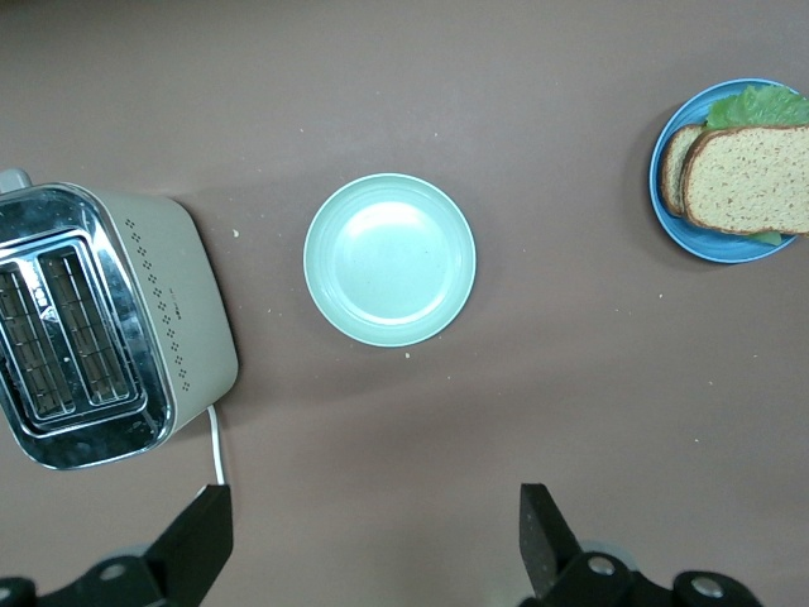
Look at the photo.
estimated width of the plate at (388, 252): 7.8 inches.
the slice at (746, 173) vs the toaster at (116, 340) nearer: The toaster.
